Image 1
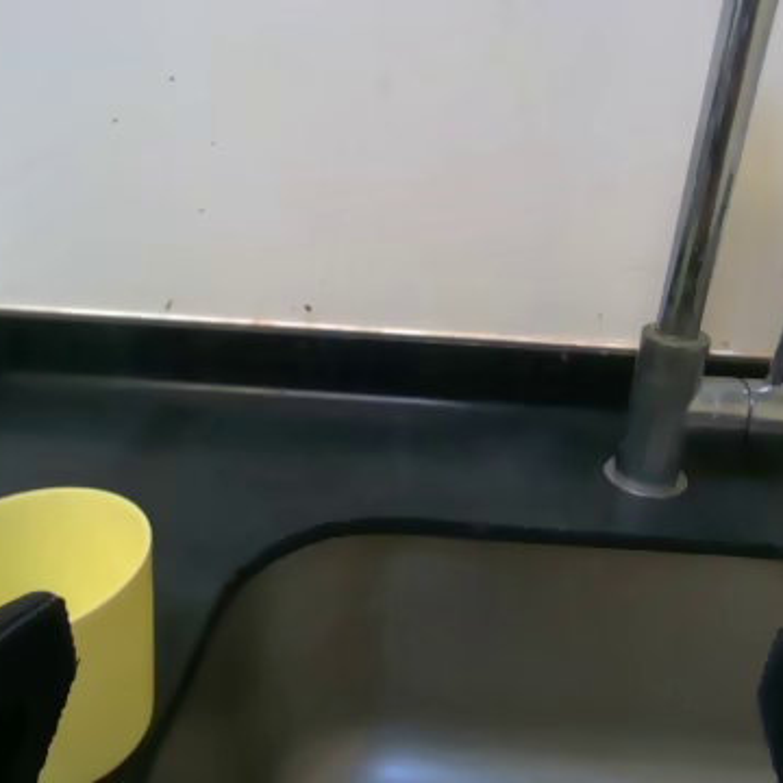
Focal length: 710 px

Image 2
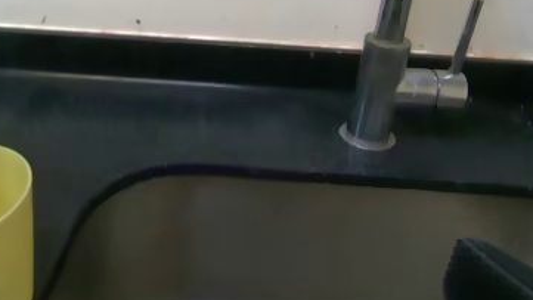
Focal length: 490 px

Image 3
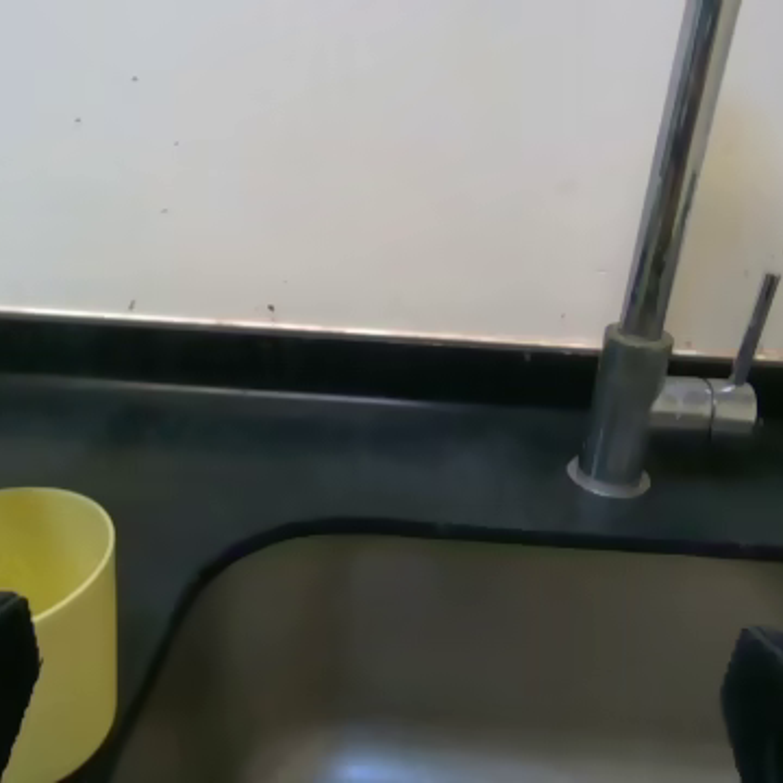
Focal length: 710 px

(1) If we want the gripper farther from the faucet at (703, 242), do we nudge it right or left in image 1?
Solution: left
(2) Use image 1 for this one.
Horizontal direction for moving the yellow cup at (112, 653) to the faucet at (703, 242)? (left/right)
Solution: right
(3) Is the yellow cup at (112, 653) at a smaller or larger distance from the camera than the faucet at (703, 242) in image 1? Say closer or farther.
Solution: closer
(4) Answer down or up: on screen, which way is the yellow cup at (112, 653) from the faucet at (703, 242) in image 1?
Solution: down
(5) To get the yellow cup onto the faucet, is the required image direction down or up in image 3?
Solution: up
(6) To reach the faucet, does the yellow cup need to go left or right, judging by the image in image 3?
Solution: right
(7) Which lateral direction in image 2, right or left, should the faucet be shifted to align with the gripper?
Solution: left
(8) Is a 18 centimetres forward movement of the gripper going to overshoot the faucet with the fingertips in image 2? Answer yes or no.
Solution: No.
